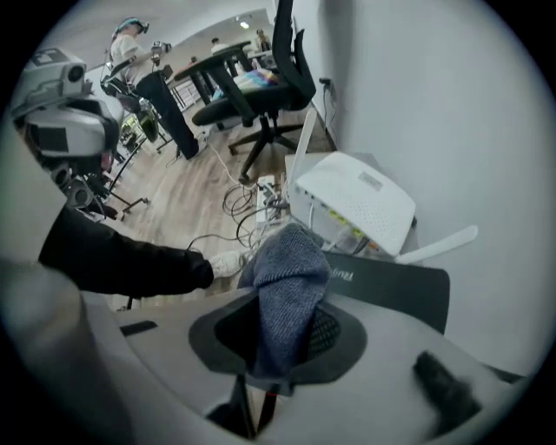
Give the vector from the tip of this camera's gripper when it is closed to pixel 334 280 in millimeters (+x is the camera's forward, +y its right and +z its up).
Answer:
(16, 63, -6)

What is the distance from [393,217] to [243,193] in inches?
30.77

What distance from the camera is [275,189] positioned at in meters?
0.565

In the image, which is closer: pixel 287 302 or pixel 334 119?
pixel 287 302

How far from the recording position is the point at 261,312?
0.251ft

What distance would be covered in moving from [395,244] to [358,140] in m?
0.475

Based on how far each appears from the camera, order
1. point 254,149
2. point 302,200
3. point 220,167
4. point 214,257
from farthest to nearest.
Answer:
point 220,167 > point 254,149 > point 214,257 > point 302,200

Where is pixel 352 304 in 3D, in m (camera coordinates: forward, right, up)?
(0.066, 0.044, -0.050)

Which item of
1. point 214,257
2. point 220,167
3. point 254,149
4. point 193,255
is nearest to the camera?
point 193,255

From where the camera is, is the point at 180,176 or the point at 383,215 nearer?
the point at 383,215

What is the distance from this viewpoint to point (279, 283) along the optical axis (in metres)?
0.079

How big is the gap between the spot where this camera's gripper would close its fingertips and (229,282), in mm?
579

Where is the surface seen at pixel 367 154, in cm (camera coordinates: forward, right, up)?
(27.2, 21.6, 17.0)

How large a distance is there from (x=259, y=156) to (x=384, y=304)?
1070 mm

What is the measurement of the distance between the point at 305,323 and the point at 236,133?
5.341 ft

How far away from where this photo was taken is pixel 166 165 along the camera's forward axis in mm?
1268

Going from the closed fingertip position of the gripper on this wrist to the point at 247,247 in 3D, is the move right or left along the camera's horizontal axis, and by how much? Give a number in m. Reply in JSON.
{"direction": "left", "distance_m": 0.163}

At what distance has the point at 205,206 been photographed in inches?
32.47

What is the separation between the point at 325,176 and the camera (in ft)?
0.647

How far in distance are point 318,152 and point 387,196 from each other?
2.692 feet

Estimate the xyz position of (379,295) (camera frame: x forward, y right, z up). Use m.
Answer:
(0.108, 0.103, -0.076)

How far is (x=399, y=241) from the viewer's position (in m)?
0.142

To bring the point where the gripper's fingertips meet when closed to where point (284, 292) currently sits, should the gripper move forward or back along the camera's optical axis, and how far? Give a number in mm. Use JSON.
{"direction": "back", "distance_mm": 32}

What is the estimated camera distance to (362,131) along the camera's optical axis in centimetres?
37.2

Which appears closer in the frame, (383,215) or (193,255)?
(383,215)

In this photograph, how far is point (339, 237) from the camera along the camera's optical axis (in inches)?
6.95

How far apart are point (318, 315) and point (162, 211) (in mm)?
1344
